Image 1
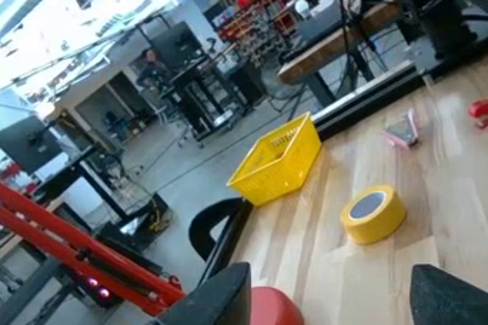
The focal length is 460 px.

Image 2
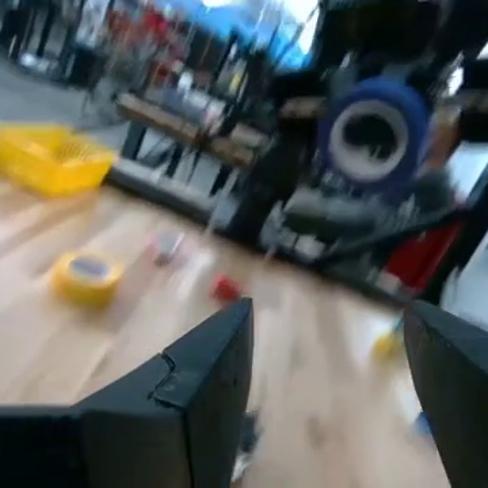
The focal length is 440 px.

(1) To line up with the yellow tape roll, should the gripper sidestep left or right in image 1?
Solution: right
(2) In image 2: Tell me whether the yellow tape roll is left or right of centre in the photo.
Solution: left
